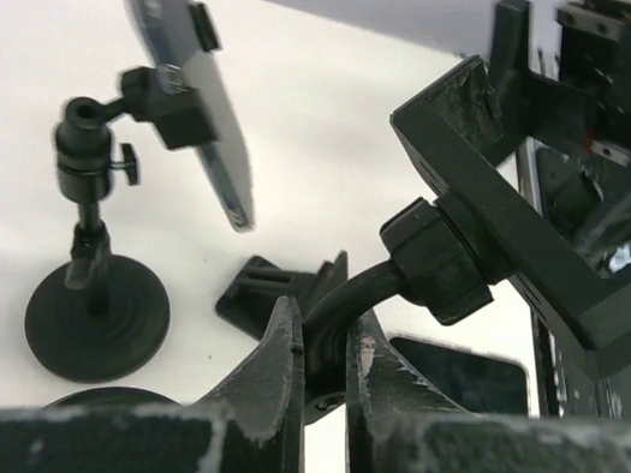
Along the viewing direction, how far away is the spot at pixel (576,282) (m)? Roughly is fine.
approximately 0.10m
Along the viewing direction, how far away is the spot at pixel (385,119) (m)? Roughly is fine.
approximately 0.64m
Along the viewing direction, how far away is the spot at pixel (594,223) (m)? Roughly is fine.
approximately 0.26m
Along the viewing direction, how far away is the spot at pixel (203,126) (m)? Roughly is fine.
approximately 0.24m
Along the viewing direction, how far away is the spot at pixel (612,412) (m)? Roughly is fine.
approximately 0.51m
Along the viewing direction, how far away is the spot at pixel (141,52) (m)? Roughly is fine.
approximately 0.61m
